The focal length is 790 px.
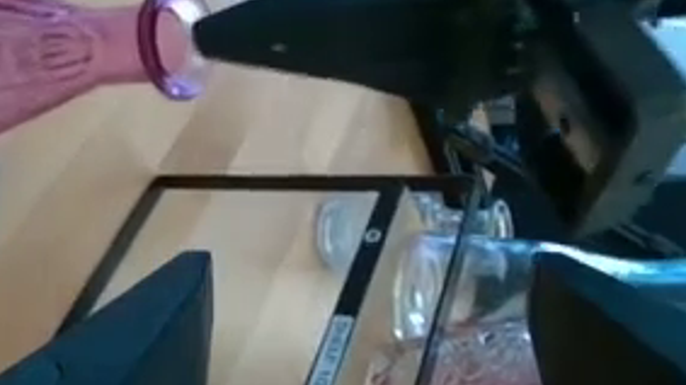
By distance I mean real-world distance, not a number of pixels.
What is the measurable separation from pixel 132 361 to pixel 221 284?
16.38 inches

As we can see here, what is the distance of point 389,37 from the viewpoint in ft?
0.71

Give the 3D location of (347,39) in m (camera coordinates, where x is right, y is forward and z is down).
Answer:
(0.001, 0.216, -0.042)

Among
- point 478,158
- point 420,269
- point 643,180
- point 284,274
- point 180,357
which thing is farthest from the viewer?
point 478,158

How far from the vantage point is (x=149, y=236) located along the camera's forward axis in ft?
1.38

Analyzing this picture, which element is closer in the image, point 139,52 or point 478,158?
point 139,52

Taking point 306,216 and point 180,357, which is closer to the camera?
point 180,357

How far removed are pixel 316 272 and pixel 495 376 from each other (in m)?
0.31

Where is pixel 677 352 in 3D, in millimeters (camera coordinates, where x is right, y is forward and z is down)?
(32, 78, 15)

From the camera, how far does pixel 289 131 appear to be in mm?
558

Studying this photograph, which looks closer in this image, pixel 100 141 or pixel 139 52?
pixel 139 52

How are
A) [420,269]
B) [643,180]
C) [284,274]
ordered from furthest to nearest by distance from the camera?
[284,274] > [420,269] > [643,180]

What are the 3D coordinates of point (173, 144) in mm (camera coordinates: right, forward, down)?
(-96, 439, -28)

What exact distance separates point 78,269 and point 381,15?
23.2cm

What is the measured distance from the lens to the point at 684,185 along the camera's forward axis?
3.32 meters

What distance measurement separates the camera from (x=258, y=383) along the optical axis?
52.0 centimetres

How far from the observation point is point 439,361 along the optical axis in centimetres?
30.6

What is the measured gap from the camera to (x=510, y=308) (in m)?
0.32

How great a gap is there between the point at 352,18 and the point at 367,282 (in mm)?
146

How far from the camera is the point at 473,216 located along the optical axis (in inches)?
13.85

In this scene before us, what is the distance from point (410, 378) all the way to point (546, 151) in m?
0.12

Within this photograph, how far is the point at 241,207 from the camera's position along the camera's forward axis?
50.0 centimetres

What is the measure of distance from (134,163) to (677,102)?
297mm
